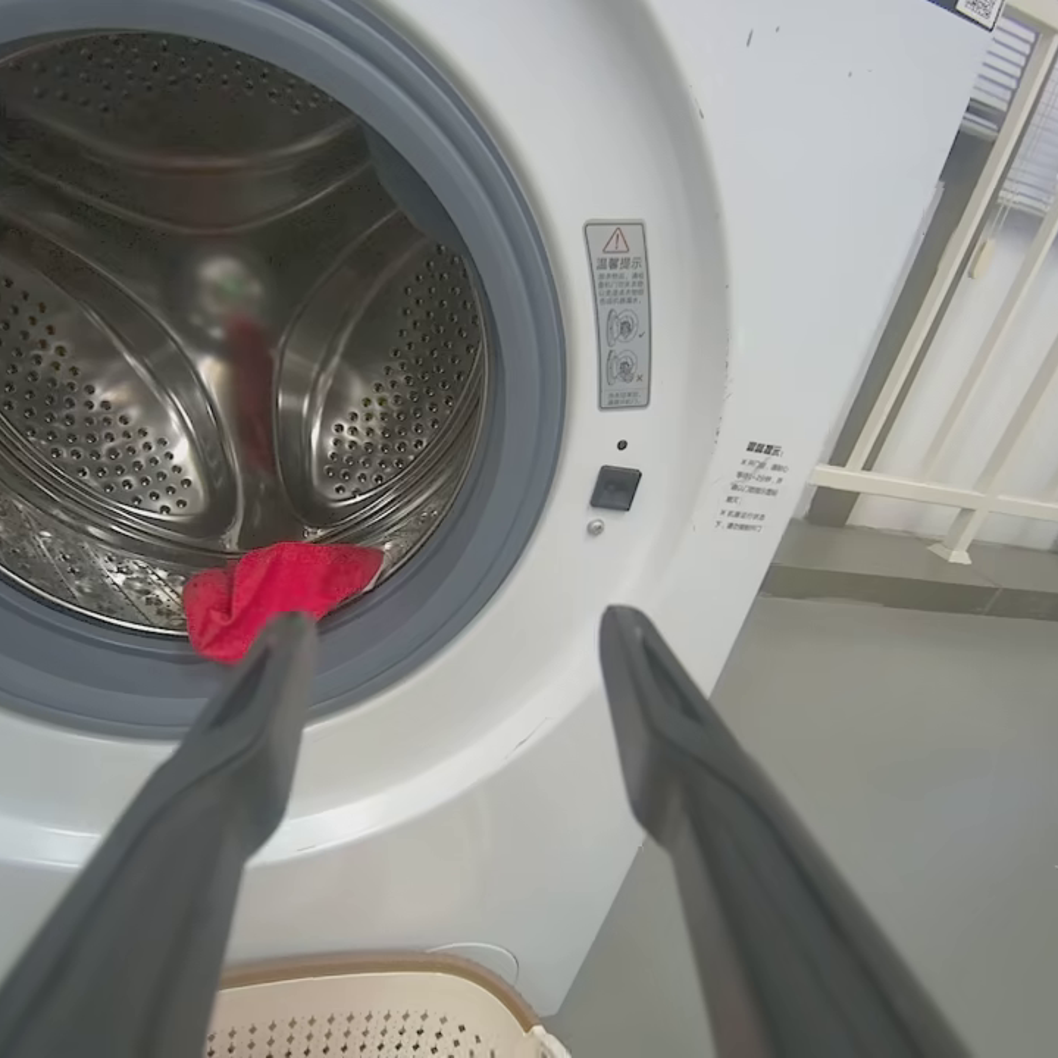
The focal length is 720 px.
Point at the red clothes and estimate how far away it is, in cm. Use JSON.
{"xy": [278, 588], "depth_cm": 39.5}
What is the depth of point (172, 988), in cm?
6.1
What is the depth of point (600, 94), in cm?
26.9
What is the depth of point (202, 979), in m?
0.07
